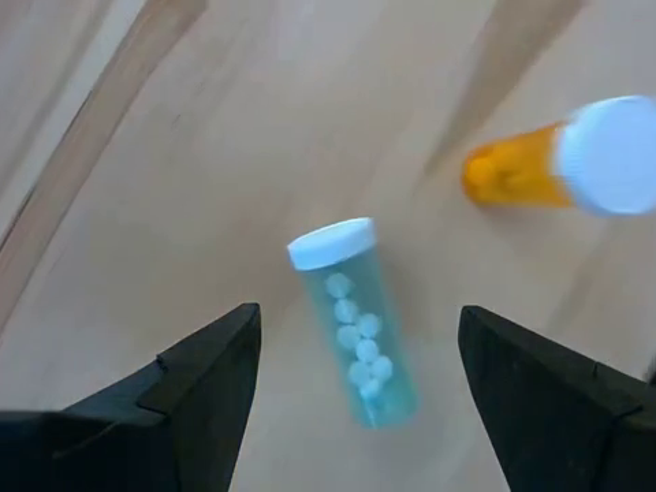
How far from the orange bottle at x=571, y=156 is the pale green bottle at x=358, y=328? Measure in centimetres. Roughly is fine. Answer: 8
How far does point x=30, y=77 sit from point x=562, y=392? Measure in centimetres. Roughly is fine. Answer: 16
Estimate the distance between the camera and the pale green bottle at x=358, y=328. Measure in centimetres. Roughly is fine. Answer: 14
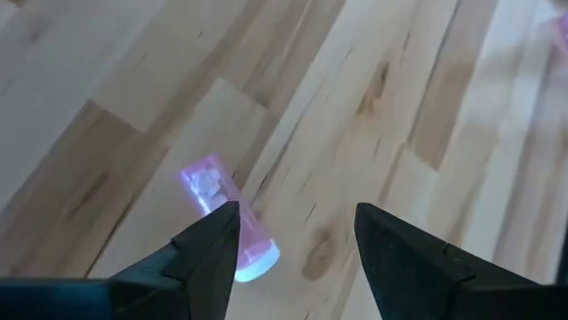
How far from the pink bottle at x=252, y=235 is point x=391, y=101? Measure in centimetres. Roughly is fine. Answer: 14
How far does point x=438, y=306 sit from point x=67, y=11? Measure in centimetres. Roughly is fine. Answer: 19
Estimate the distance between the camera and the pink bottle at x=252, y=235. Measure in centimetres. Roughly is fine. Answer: 17
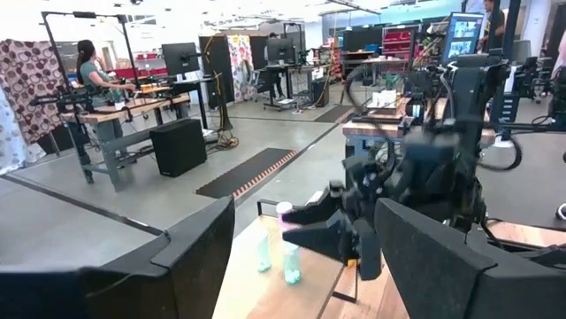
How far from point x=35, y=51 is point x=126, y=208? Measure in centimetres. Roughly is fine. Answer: 245
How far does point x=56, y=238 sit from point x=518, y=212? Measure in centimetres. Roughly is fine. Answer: 354
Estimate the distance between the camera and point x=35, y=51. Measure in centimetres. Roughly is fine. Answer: 340
